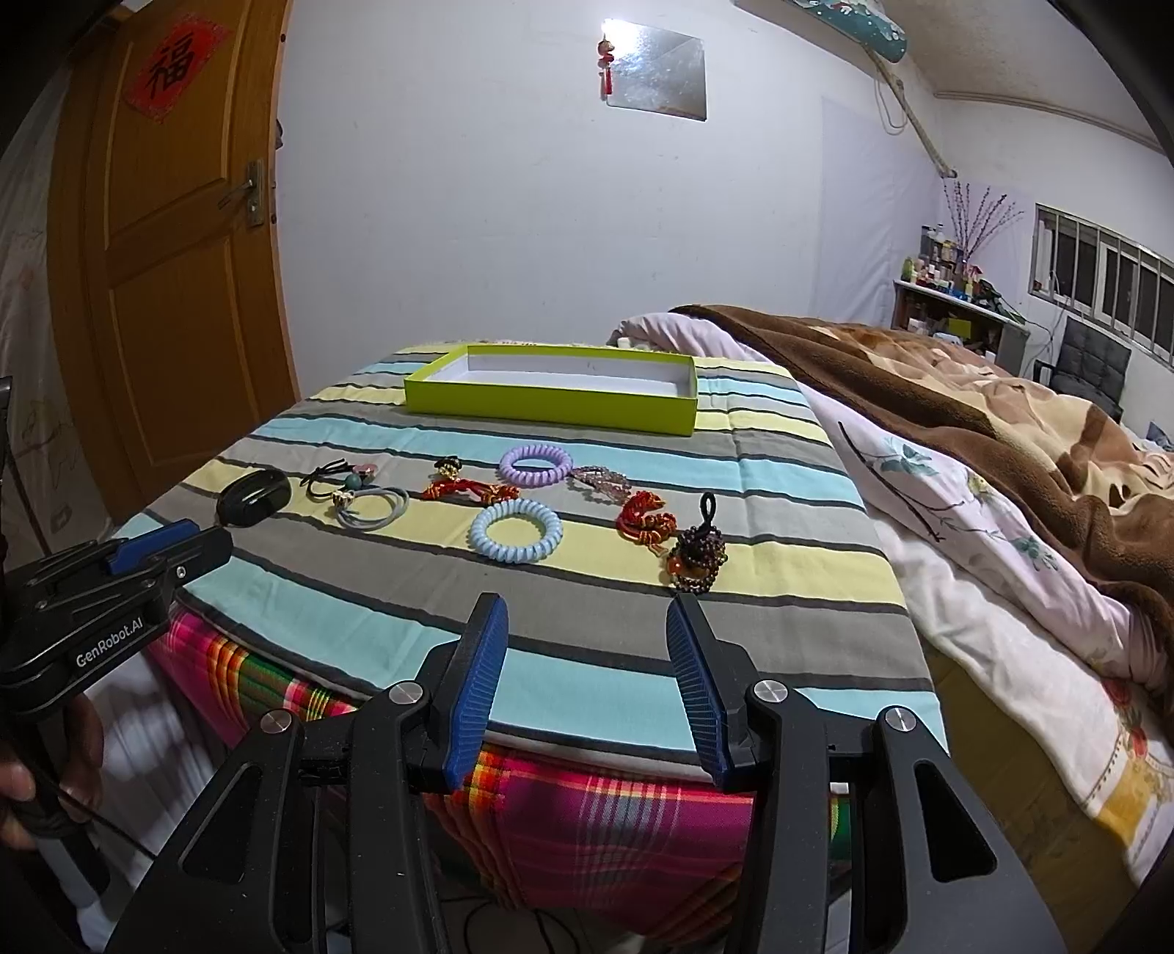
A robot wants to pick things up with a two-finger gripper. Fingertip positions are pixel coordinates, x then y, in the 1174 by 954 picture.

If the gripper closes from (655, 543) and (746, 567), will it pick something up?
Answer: Yes

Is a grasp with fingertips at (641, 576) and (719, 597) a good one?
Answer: No

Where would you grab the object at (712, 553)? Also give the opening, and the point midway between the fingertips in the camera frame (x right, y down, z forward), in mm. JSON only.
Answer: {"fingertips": [[648, 557], [742, 523]], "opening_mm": 69, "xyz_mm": [64, 26, 248]}

